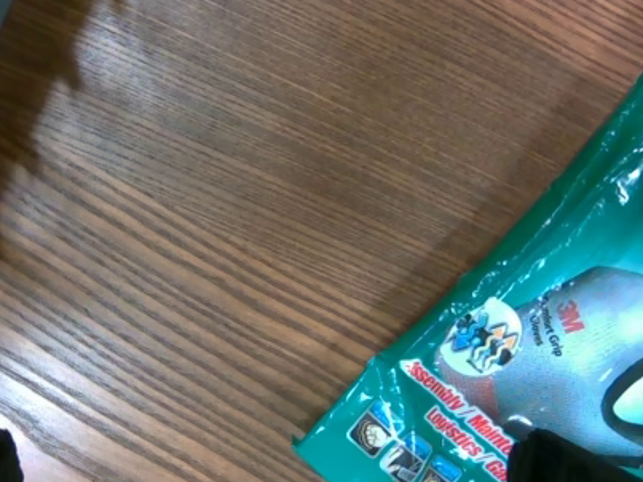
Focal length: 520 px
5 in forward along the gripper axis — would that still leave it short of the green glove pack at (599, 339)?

No

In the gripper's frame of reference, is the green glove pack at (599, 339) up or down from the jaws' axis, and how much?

Down 1.4 in

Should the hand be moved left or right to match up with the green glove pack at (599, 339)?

Right

